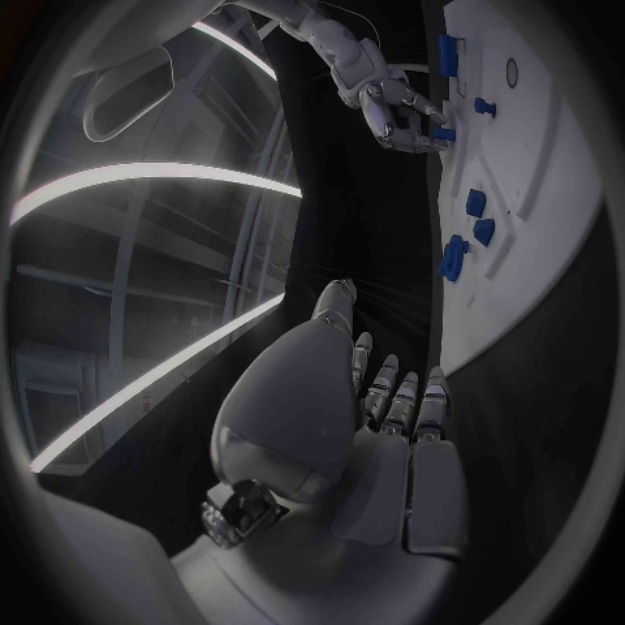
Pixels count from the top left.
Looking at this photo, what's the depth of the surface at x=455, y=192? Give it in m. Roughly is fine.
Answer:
0.19
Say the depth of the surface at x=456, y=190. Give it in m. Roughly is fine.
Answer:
0.19
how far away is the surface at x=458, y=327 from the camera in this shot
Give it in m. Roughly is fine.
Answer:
0.18
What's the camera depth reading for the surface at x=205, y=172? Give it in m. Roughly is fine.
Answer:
1.14
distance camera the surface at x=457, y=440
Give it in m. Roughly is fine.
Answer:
0.13
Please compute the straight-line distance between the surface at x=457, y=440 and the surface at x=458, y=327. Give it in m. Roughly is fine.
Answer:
0.11
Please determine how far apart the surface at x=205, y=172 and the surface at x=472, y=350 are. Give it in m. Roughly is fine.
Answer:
1.75
